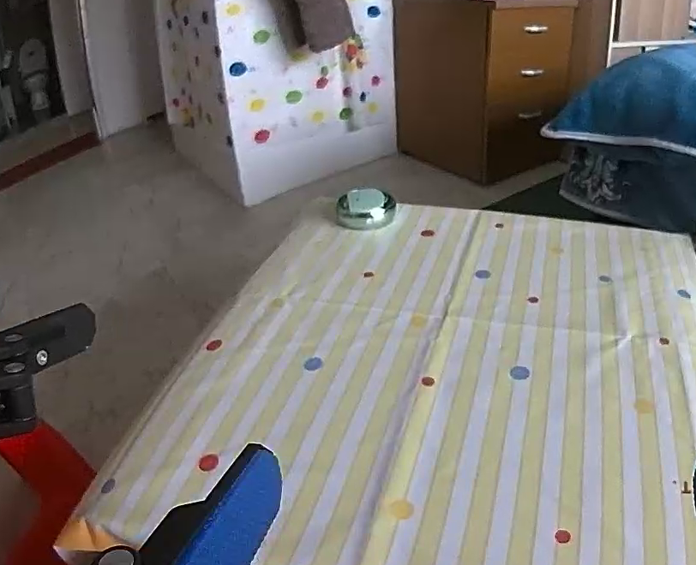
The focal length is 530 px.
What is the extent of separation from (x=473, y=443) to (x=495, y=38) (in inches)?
52.07

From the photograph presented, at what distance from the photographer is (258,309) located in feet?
1.607

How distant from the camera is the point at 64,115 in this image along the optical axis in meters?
3.719

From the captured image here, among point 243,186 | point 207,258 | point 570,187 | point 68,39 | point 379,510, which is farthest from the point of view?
point 68,39

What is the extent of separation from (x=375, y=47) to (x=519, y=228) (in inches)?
51.76

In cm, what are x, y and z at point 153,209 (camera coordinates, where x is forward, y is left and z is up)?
(180.2, 70.7, 25.9)

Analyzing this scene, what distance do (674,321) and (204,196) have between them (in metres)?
1.657

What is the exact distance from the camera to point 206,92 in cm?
161.7

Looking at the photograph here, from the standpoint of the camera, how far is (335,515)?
0.300 meters

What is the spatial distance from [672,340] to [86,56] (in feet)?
10.240

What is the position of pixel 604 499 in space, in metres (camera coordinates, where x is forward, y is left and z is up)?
(0.275, -0.151, -0.134)

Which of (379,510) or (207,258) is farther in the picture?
(207,258)

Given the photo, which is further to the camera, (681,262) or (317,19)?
(317,19)

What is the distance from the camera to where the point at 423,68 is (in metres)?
1.607

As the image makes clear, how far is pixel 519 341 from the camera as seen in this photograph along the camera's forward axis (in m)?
0.408

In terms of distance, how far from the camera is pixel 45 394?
1.083 meters

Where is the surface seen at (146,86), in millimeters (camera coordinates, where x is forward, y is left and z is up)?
(2816, 1241, 1123)

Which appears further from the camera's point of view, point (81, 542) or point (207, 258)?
point (207, 258)

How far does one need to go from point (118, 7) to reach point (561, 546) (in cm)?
315.9

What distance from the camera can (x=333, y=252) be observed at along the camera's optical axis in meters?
0.557

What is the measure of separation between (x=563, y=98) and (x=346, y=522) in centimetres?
165.0

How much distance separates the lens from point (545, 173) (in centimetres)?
165.1

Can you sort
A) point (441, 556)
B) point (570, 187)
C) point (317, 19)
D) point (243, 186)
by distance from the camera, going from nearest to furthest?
point (441, 556) → point (570, 187) → point (317, 19) → point (243, 186)
